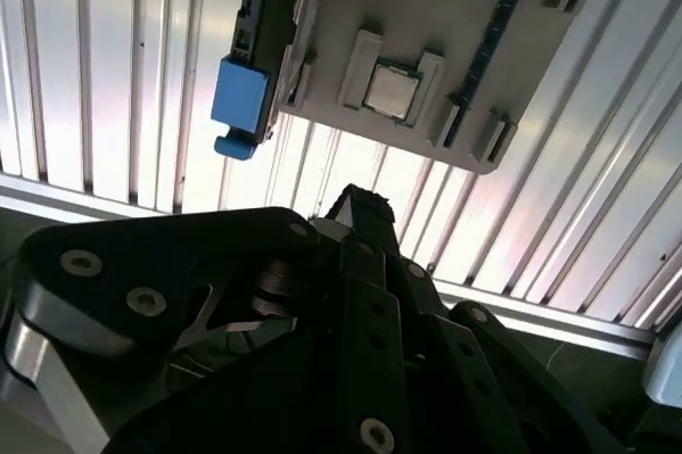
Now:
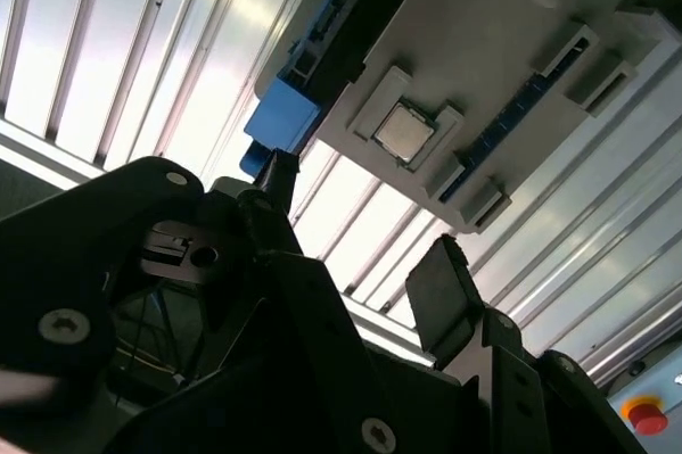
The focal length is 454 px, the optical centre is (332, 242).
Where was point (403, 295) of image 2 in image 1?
[442, 252]
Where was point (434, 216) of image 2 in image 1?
[448, 165]
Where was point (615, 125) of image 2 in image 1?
[608, 18]
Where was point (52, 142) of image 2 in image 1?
[91, 193]
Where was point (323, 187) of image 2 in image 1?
[334, 166]
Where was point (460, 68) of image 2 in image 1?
[427, 12]
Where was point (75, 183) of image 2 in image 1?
hidden
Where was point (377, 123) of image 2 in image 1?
[363, 90]
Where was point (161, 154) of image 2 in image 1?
[183, 178]
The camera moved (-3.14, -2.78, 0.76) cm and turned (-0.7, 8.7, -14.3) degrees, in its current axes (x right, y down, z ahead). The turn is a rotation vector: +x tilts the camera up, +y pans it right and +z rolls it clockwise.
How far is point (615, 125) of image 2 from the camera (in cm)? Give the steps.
Same point in image 1: (608, 18)
Lens distortion: small
Corrected for the turn = (608, 18) rotated by (0.7, -8.7, 14.3) degrees = (565, 91)
Shift in x = 565 - 615 = -50 px
Pixels from centre = 565 - 332 = 233 px
Depth = (focal length * move right - pixels from centre * move ahead) / shift = (454 * (-3.14) - 233 * 0.76) / (-50) = (-1425.56 - 177.08) / (-50) = -1602.64 / (-50) = 32.1 cm
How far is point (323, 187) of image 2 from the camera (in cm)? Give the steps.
Same point in image 1: (334, 166)
Lens distortion: small
Corrected for the turn = (334, 166) rotated by (0.7, -8.7, 14.3) degrees = (285, 154)
Shift in x = 285 - 323 = -38 px
Pixels from centre = 285 - 332 = -47 px
Depth = (focal length * move right - pixels from centre * move ahead) / shift = (454 * (-3.14) - (-47) * 0.76) / (-38) = (-1425.56 - (-35.72)) / (-38) = -1389.84 / (-38) = 36.6 cm
